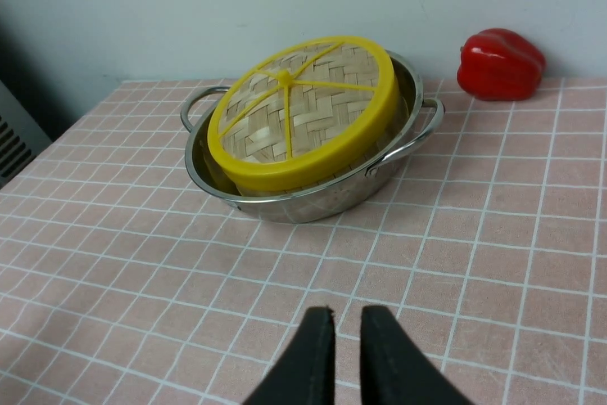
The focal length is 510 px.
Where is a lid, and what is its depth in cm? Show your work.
Position in the image: (324, 85)
Edge pixels: (221, 166), (390, 59)
Size in the image = sqrt((390 - 221)**2 + (166 - 59)**2) = 200 px
Real size ~ 21.2 cm
Depth = focal length * real size / size in the image = 510 * 21.2 / 200 = 54.1 cm
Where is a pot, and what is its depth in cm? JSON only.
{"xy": [311, 204], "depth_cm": 50.2}
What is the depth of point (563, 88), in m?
0.58
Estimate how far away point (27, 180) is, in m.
0.84
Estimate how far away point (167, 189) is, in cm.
69.0
